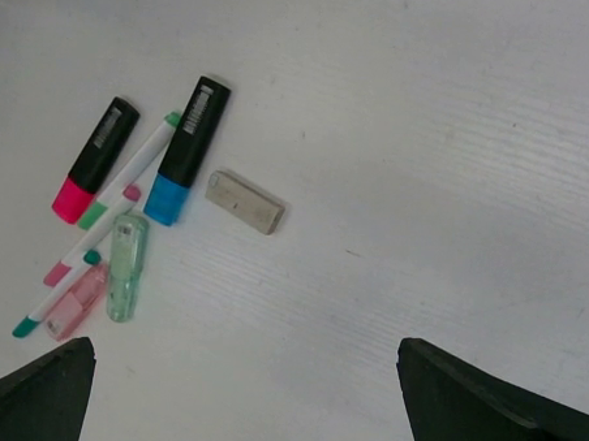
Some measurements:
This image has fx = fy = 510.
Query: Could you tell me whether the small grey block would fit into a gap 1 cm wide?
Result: no
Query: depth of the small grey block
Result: roughly 34.3 cm
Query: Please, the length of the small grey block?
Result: roughly 5.6 cm
